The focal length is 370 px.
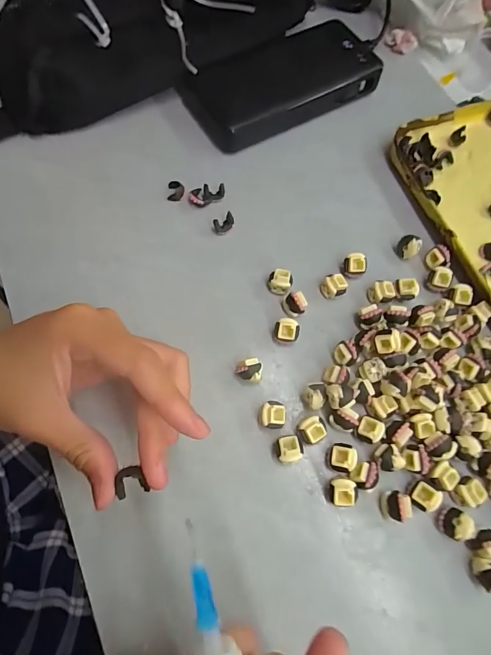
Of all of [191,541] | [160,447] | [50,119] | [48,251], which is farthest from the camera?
[50,119]

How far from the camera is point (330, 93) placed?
0.998ft

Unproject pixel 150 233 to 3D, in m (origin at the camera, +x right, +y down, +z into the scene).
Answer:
(-0.069, -0.068, 0.272)

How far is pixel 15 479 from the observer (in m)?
0.379

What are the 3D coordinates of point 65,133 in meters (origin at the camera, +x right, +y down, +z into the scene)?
(-0.146, -0.157, 0.308)

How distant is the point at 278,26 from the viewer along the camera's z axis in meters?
0.319

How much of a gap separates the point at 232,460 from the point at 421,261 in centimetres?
19.4

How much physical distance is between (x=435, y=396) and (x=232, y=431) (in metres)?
0.121

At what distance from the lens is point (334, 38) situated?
32.1 centimetres

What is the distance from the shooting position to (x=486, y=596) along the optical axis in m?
0.196

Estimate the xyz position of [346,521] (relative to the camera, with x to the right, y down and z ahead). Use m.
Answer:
(0.059, 0.113, 0.208)

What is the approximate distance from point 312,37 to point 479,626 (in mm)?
439

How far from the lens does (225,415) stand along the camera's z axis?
22.8cm

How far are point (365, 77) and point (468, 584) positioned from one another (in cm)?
36.9

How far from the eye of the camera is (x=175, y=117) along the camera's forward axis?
31.8 cm

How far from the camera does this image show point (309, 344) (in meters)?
0.247

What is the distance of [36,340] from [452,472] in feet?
0.758

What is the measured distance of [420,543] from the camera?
8.09 inches

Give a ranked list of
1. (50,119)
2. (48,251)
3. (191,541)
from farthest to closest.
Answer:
(50,119), (48,251), (191,541)

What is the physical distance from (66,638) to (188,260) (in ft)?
1.073

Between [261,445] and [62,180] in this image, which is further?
[62,180]

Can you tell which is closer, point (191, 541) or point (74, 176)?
point (191, 541)
